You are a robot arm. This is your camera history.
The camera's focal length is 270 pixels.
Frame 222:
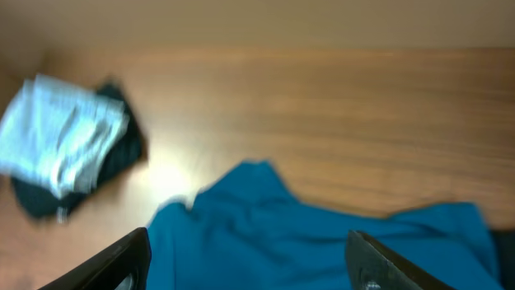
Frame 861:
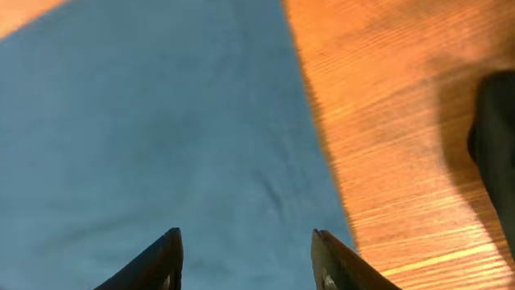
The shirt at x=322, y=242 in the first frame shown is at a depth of 0.466 m.
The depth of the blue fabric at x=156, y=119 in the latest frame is 0.223 m.
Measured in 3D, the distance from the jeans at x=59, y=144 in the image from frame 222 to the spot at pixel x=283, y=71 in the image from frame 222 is 0.523 m.
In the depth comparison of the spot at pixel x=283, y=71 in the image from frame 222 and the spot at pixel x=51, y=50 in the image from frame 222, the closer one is the spot at pixel x=283, y=71 in the image from frame 222.
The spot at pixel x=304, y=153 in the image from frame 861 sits 0.201 m from the camera.
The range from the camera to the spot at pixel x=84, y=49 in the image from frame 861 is 0.229 m.
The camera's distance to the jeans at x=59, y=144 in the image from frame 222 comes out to 0.561 m.
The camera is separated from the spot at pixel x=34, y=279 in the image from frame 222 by 0.538 m.
